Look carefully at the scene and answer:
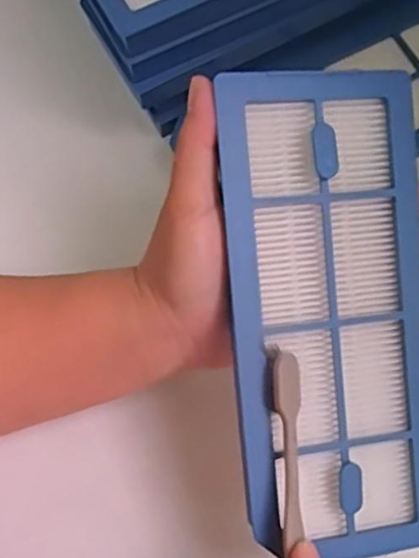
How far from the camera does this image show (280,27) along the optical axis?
35.7cm

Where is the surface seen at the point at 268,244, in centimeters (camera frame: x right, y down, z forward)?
(2.5, -1.4, 26.7)

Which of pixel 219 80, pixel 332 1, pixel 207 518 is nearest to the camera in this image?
pixel 219 80

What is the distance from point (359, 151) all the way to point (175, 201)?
0.270 feet

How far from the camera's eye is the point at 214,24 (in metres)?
0.332

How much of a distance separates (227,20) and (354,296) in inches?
6.33

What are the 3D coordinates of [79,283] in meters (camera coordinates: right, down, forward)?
(-0.058, 0.003, 0.280)

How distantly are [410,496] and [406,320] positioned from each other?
8.0cm

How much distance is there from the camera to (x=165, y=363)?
281 millimetres

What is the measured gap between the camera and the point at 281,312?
0.874 ft

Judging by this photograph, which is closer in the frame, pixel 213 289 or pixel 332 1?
pixel 213 289

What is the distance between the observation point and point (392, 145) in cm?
27.7

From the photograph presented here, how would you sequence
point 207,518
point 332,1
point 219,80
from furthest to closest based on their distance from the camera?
point 332,1, point 207,518, point 219,80

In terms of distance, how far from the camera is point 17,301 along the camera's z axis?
0.279m

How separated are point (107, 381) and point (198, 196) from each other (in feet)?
0.309

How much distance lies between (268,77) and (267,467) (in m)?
0.159

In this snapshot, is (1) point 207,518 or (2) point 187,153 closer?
(2) point 187,153

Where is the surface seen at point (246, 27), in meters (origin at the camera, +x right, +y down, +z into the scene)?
(0.019, -0.132, 0.345)

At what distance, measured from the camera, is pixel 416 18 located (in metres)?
0.408

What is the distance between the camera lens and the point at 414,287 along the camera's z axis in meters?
0.276

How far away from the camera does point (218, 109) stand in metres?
0.255

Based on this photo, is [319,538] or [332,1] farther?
[332,1]

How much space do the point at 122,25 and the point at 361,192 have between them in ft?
0.468
